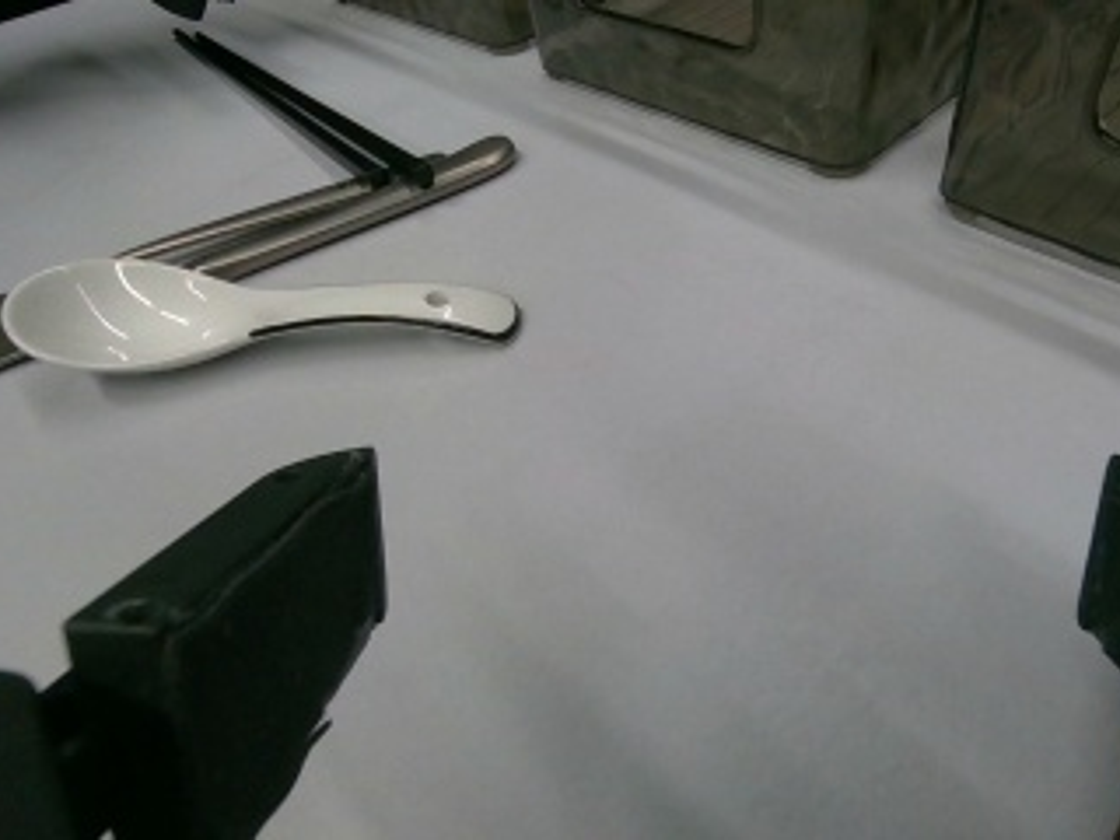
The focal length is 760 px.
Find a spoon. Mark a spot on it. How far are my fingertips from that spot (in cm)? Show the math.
Where the fingertips would meet: pixel (713, 479), depth ≈ 11.2 cm
Spoon: pixel (110, 316), depth ≈ 20.5 cm
Forward = object depth − fingertip depth = 20.5 − 11.2 = 9.3 cm
Right of the fingertips ≈ -15.6 cm
Down from the fingertips ≈ -3.7 cm
Distance = √(forward² + right² + down²) = √(9.3² + (-15.6)² + (-3.7)²) = 18.5 cm
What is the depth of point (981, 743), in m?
0.121
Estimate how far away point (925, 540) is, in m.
0.146
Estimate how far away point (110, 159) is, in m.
0.300
